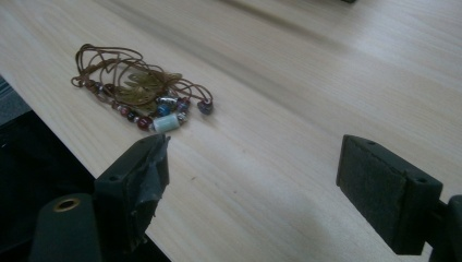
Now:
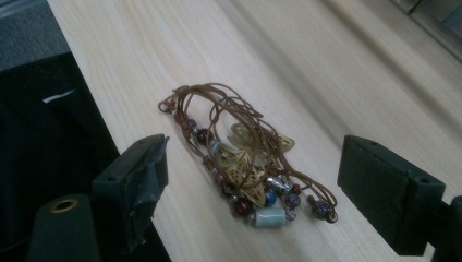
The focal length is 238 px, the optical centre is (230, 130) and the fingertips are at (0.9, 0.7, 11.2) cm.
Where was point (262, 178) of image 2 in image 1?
[154, 98]
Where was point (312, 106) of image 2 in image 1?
[191, 49]
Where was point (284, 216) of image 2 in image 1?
[176, 118]
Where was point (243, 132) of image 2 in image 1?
[139, 78]
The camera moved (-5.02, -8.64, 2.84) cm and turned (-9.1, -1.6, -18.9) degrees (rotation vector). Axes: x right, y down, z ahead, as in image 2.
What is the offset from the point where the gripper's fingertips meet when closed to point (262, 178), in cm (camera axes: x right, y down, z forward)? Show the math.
In image 1: (154, 98)
Lens distortion: small
Without the rotation = (154, 98) rotated by (9.1, 1.6, 18.9) degrees = (179, 36)
Shift in y = 36 - 178 = -142 px
Pixels from centre = 36 - 130 = -94 px
Depth = (focal length * move down - pixels from centre * move ahead) / shift = (238 * (-8.64) - (-94) * 2.84) / (-142) = (-2056.32 - (-266.96)) / (-142) = -1789.36 / (-142) = 12.6 cm
Right of the camera = (x - centre x) * depth / focal length = (262 - 230) * 12.6 / 238 = 1.7 cm
Down from the camera = (y - centre y) * depth / focal length = (178 - 130) * 12.6 / 238 = 2.5 cm
From the fingertips = (right, down, depth) - fingertips = (1.7, 2.5, 12.6) - (0.9, 0.7, 11.2) = (0.8, 1.8, 1.4) cm
Would closing now pinch that exact spot? no
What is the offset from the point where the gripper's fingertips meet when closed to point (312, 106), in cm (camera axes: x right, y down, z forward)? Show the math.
In image 1: (191, 49)
Lens distortion: small
Without the rotation = (191, 49) rotated by (9.1, 1.6, 18.9) degrees = (232, -3)
Shift in y = -3 - 106 = -109 px
Pixels from centre = -3 - 130 = -133 px
Depth = (focal length * move down - pixels from centre * move ahead) / shift = (238 * (-8.64) - (-133) * 2.84) / (-109) = (-2056.32 - (-377.72)) / (-109) = -1678.6 / (-109) = 15.4 cm
Right of the camera = (x - centre x) * depth / focal length = (312 - 230) * 15.4 / 238 = 5.3 cm
Down from the camera = (y - centre y) * depth / focal length = (106 - 130) * 15.4 / 238 = -1.6 cm
From the fingertips = (right, down, depth) - fingertips = (5.3, -1.6, 15.4) - (0.9, 0.7, 11.2) = (4.4, -2.3, 4.2) cm
Would closing now pinch that exact spot? no
